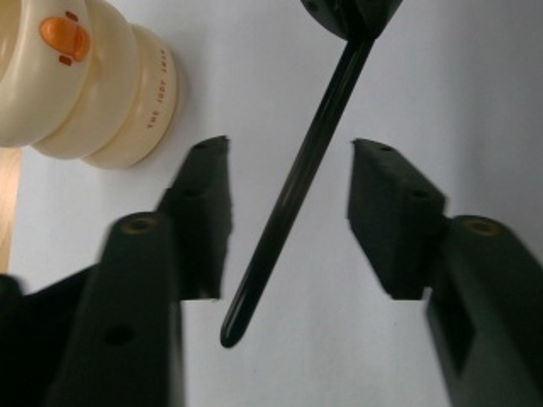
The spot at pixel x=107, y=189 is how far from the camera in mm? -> 280
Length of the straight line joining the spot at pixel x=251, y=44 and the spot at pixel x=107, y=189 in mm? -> 153
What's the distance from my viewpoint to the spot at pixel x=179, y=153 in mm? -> 247
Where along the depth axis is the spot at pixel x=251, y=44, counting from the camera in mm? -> 230
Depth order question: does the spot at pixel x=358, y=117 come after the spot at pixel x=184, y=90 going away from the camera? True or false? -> False
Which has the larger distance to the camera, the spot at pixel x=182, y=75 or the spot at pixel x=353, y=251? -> spot at pixel x=182, y=75
